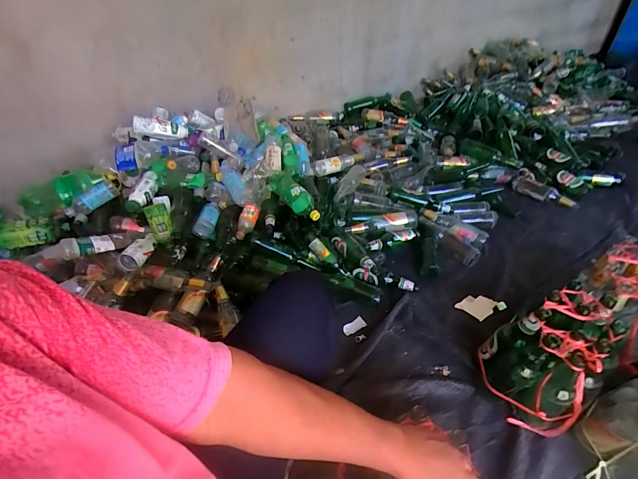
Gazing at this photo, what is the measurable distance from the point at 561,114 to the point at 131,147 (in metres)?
2.059

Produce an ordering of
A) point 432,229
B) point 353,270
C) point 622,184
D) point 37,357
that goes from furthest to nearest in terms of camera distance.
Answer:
point 622,184 > point 432,229 > point 353,270 > point 37,357

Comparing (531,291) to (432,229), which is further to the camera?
(432,229)

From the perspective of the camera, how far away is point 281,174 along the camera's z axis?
3.911 ft

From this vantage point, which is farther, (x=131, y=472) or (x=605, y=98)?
(x=605, y=98)

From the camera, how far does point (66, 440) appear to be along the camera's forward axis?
194 millimetres

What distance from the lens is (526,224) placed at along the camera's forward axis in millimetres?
1302

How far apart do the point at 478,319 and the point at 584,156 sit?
3.644 ft

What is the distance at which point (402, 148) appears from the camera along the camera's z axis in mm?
1545

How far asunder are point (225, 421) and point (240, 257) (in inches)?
32.52

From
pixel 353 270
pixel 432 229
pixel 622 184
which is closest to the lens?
pixel 353 270

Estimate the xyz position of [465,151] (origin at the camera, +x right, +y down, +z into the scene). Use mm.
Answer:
(655, -396, 1477)

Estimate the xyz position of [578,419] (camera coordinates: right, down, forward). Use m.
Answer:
(0.561, 0.388, 0.719)

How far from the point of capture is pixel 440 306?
1.044m

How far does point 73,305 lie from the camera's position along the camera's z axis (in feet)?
0.824

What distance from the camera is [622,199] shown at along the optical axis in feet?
4.393

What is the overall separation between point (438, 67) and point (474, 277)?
1614 millimetres

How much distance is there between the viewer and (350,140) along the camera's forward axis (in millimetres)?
1637

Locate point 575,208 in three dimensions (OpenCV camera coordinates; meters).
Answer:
(1.025, -0.126, 1.322)

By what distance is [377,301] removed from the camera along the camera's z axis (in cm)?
103.6

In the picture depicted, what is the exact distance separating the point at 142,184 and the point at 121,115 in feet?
1.350

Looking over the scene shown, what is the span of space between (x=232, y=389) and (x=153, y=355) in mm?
95

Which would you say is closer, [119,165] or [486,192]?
[119,165]
